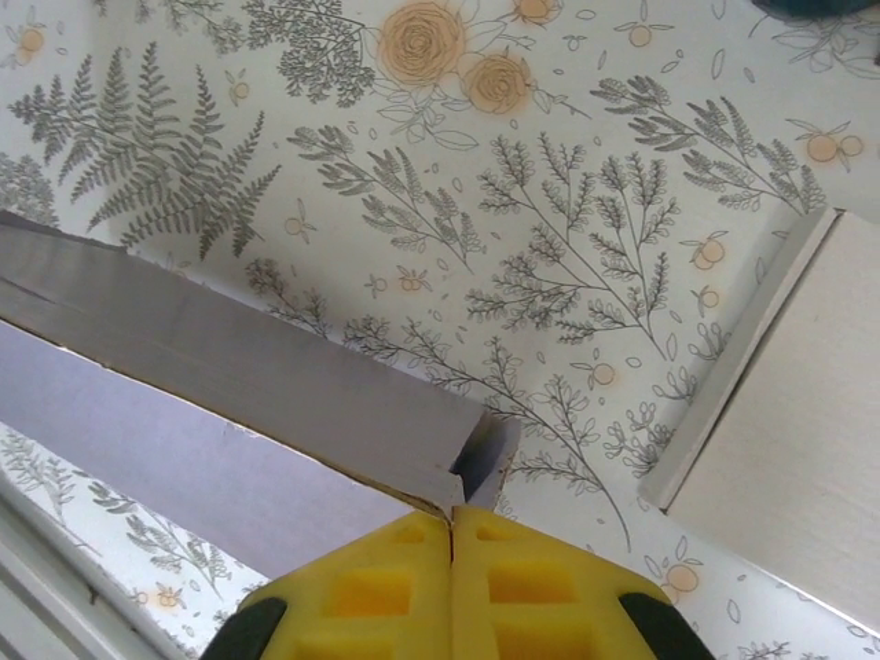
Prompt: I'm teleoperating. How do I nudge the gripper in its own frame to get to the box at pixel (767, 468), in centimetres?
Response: right by 11.9, down by 5.8 and forward by 8.6

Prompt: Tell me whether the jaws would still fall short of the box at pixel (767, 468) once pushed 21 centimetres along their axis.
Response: no

